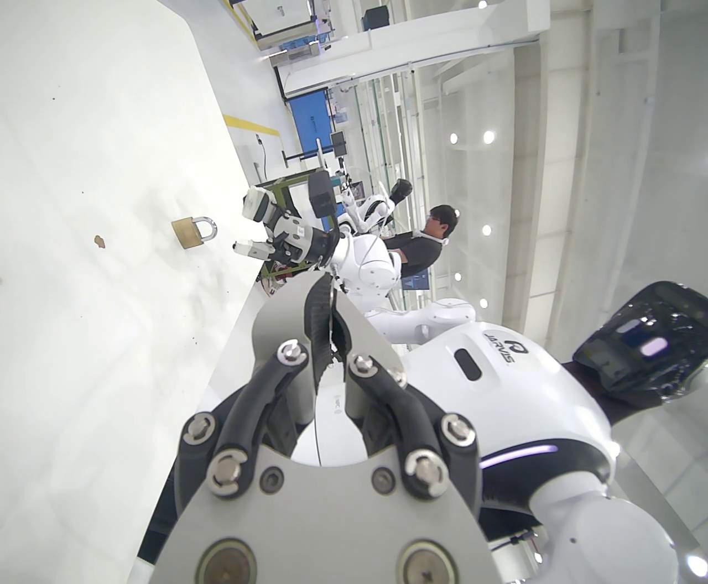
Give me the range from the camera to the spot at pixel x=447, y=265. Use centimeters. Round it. 575 centimeters from the camera.
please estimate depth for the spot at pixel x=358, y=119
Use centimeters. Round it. Looks like 523 centimeters.
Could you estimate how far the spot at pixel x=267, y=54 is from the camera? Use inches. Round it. It's about 172 inches away.
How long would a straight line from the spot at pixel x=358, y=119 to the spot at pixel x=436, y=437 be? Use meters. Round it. Roughly 6.29 meters.
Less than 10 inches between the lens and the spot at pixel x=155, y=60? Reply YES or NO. NO
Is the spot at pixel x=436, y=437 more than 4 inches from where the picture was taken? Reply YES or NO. NO
